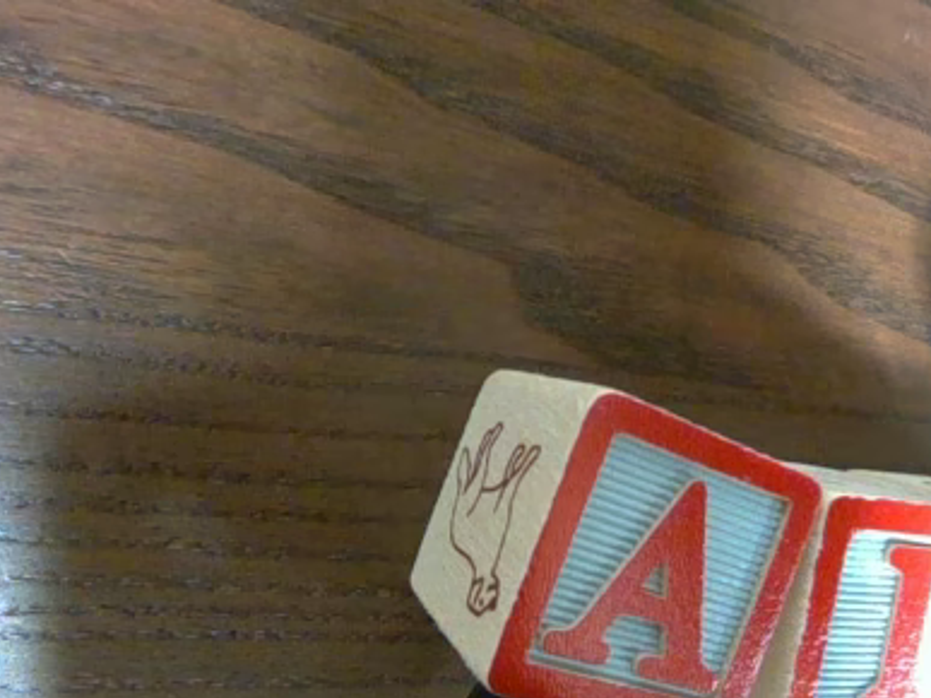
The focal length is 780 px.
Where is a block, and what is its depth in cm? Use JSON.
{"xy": [619, 533], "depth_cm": 7.3}
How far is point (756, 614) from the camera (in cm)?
8.0
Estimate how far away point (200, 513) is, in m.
0.088
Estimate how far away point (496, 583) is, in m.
0.074
